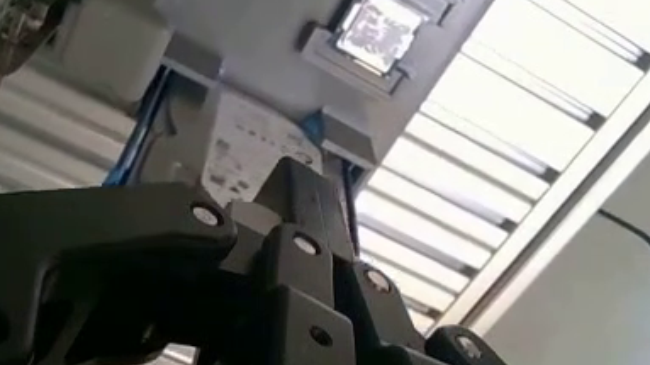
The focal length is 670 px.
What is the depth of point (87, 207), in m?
0.097
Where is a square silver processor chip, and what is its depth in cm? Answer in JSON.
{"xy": [377, 29], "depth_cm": 33.1}
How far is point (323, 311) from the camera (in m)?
0.097
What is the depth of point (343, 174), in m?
0.344
